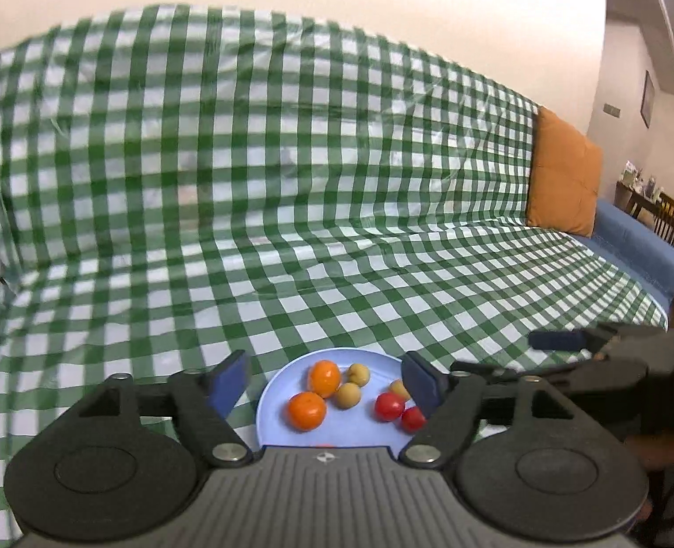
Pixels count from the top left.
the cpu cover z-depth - Can't see any cpu cover
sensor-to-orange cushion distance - 37.7 inches
